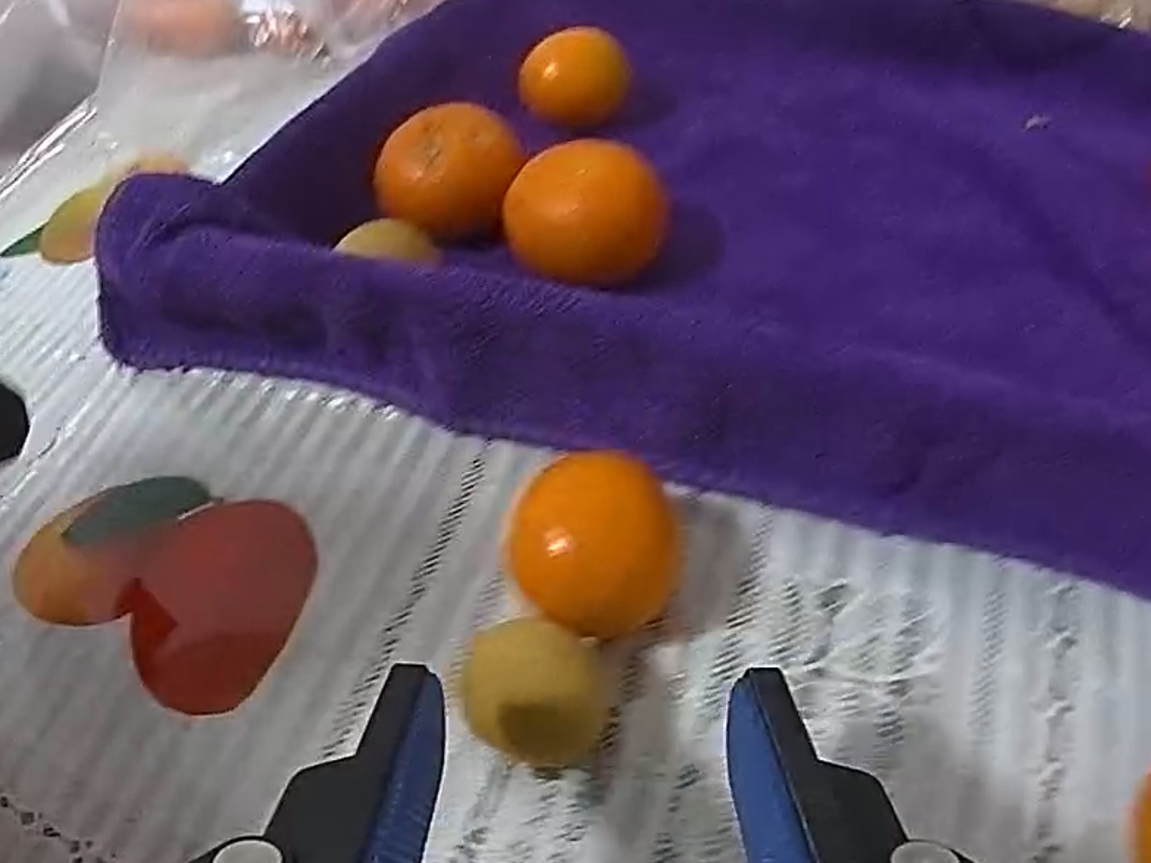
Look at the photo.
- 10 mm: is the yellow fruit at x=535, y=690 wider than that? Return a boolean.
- True
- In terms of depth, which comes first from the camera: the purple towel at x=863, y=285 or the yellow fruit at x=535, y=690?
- That would be the yellow fruit.
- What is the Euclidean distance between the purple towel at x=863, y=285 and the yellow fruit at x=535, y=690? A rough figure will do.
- Estimated: 5 in.
